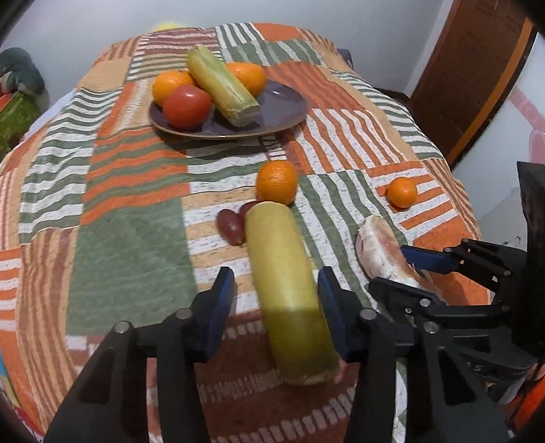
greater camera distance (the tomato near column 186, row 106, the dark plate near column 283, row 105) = The dark plate
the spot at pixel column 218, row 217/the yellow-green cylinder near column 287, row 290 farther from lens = The spot at pixel column 218, row 217
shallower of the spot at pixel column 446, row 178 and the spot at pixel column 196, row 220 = The spot at pixel column 196, row 220
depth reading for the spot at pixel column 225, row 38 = 39.4 cm
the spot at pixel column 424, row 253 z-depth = 14.9 cm
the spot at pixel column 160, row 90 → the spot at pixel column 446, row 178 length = 40.3 cm
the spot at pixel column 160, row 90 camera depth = 18.9 cm
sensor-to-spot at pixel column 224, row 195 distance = 17.7 cm
